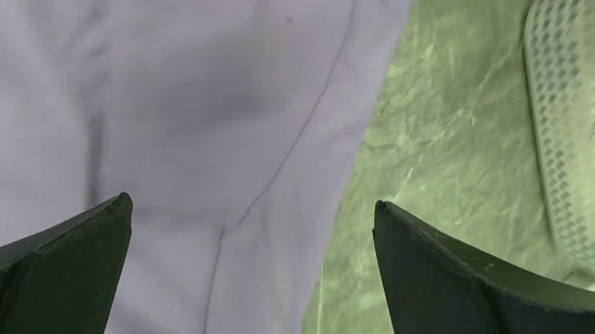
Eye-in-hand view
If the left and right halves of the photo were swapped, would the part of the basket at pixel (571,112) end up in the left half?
yes

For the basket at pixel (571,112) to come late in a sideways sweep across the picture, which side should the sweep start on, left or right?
left

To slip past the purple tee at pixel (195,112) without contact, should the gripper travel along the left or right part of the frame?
right

